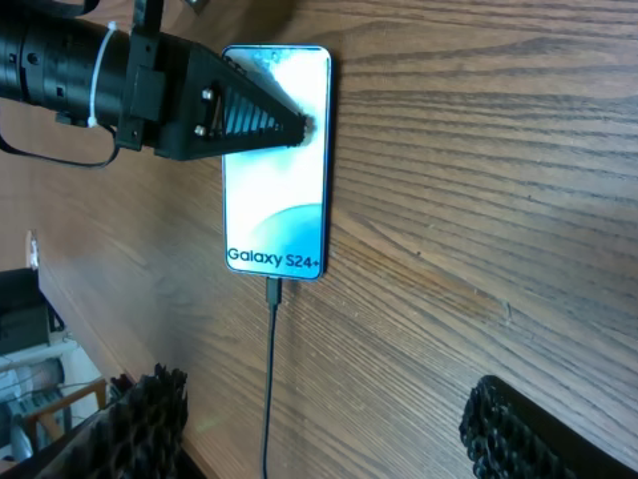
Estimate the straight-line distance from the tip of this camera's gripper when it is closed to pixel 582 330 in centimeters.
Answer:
16.6

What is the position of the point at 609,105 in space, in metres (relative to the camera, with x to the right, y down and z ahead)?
(0.128, -0.059, 0.184)

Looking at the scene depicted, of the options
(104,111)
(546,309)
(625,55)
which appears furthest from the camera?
(104,111)

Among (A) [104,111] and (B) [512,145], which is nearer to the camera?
(B) [512,145]

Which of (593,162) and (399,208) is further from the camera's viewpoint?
(399,208)

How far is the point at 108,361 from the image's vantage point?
2.188 ft

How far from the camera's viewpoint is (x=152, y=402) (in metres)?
0.079

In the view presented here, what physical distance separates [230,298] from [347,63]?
238 mm

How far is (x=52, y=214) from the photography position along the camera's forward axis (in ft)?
2.511

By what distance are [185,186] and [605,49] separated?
1.208 feet

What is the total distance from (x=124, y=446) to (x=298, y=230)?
9.72 inches

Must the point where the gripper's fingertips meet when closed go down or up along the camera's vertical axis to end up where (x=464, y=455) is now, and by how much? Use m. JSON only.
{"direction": "down", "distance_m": 0.097}

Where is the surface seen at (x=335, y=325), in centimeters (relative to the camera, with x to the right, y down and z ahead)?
(1.3, 6.3, 31.9)

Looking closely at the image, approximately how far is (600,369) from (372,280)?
137mm

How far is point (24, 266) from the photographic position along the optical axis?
34.53 inches

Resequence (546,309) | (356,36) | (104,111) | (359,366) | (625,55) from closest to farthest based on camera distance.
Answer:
1. (625,55)
2. (546,309)
3. (104,111)
4. (356,36)
5. (359,366)

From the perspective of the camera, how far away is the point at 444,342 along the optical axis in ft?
0.843

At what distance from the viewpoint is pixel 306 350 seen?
0.345 m

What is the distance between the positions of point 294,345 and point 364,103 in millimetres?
198

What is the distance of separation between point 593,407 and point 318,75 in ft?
0.803

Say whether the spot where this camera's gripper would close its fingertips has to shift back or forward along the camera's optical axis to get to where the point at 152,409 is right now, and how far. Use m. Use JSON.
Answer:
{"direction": "back", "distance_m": 0.017}

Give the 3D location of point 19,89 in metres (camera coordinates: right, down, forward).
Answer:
(-0.163, -0.082, 0.239)

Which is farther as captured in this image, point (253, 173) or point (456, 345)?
point (253, 173)

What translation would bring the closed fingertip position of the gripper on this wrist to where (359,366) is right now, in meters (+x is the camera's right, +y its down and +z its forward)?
(0.026, 0.057, 0.213)

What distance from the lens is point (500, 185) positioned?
222 mm

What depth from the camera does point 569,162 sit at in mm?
198

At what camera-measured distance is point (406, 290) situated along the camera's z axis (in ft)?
0.892
